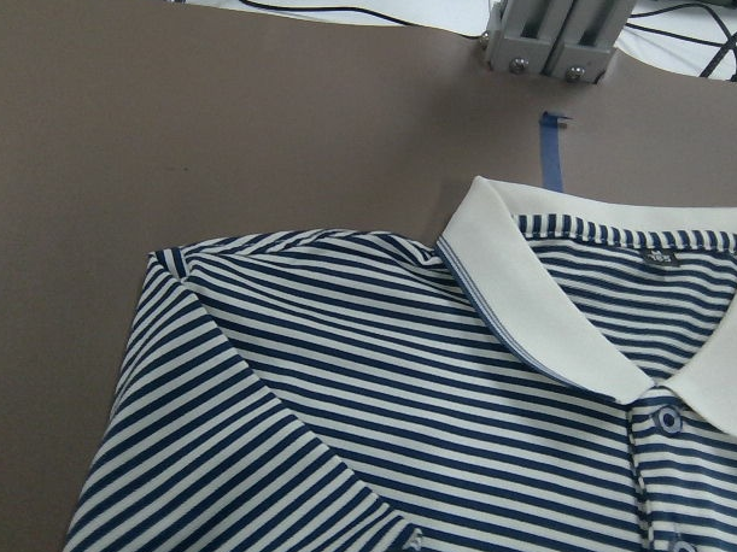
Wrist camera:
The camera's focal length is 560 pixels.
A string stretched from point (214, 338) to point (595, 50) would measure 24.7 cm.
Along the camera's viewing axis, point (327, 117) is 29.3 cm out.
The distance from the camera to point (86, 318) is 22.2 cm.
